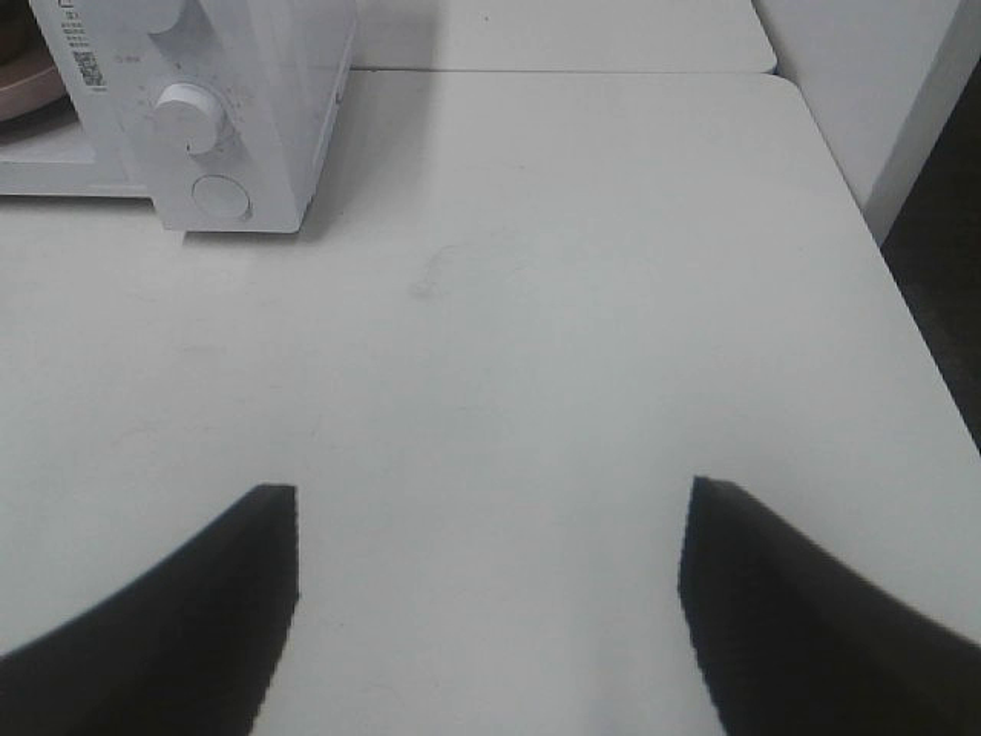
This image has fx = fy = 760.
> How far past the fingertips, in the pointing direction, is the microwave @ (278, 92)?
about 390 mm
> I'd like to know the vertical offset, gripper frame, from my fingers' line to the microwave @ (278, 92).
up: 44 mm
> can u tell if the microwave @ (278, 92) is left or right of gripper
left
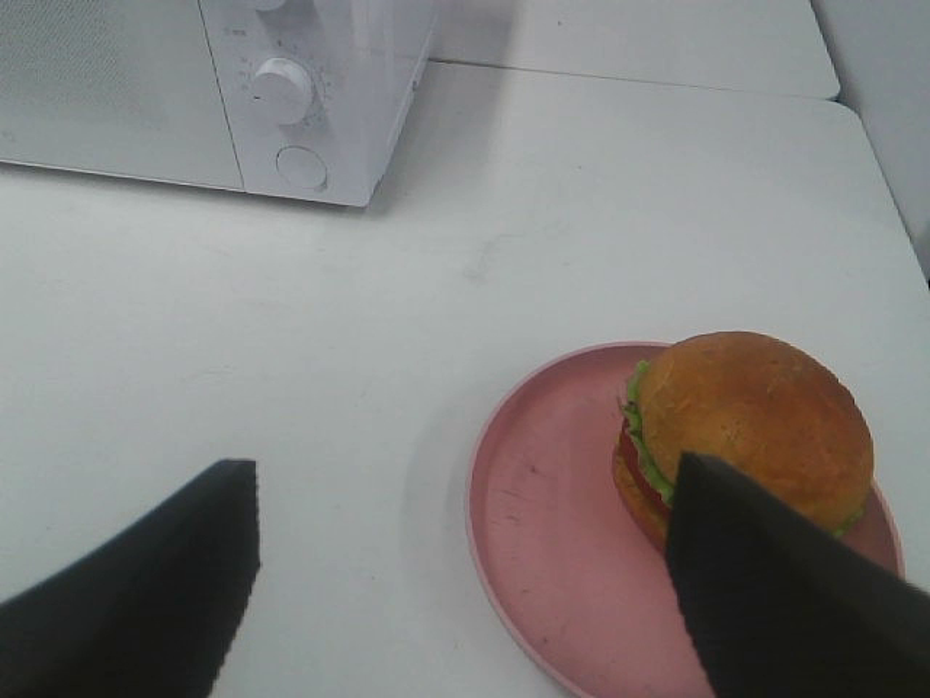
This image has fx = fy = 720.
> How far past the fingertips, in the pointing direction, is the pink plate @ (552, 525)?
about 217 mm
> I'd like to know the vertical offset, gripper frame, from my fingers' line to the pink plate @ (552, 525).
down: 166 mm
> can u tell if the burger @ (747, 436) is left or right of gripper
right
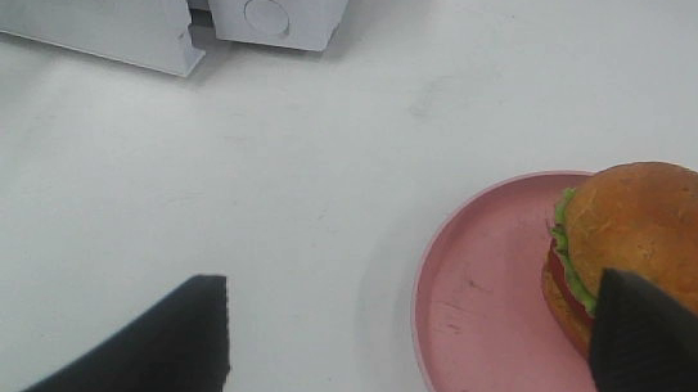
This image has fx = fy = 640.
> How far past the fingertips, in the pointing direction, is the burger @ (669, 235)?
about 177 mm
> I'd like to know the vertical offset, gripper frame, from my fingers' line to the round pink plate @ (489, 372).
down: 176 mm
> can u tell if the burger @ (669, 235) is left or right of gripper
right
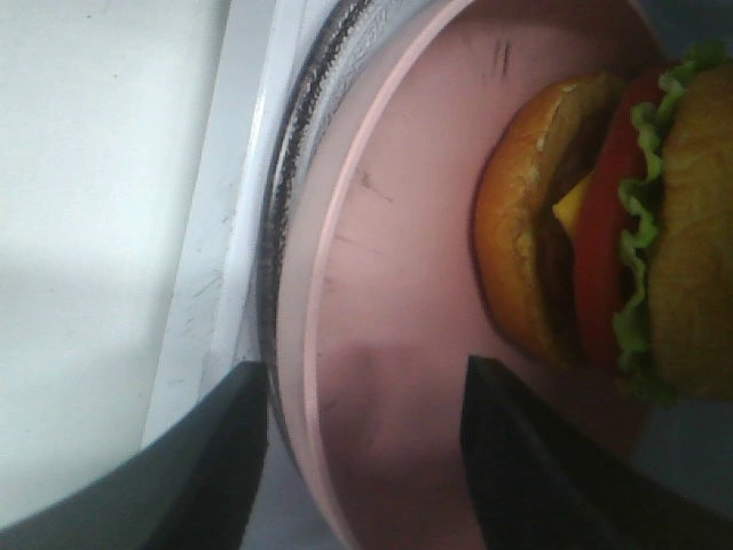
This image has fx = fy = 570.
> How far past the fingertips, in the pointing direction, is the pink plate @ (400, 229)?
about 70 mm
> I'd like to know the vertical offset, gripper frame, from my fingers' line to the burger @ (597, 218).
up: 23 mm
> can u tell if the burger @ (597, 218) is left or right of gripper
right
